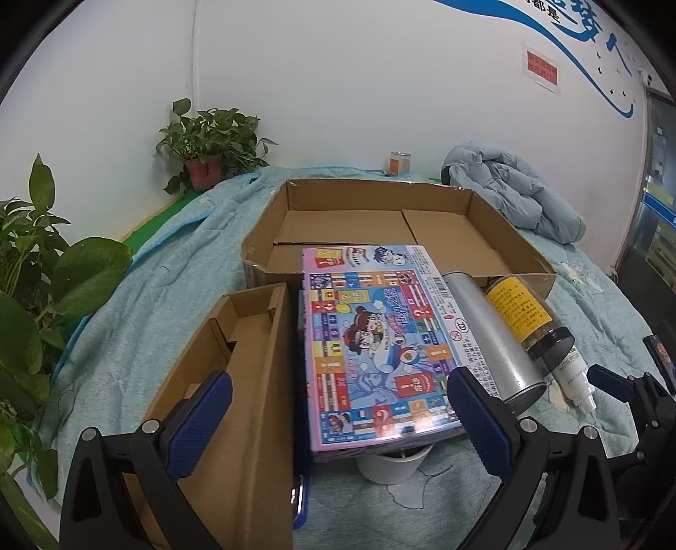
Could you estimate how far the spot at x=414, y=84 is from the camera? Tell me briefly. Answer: 786 millimetres from the camera.
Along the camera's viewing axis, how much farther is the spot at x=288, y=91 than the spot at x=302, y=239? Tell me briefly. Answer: The gap is 339 millimetres.
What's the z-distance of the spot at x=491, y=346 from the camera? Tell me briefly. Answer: 187 millimetres.
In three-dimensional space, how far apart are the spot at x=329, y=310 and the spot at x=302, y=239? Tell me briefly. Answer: roughly 294 millimetres
